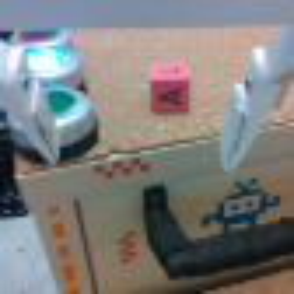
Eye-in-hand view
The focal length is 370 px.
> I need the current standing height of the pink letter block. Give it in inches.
1.4 in
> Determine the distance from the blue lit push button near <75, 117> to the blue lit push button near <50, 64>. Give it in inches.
3.3 in
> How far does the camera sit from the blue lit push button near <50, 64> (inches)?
13.7 in
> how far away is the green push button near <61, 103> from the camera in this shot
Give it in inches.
12.5 in
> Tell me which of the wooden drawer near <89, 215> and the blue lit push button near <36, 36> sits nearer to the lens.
The wooden drawer
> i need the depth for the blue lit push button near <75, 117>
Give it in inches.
11.5 in
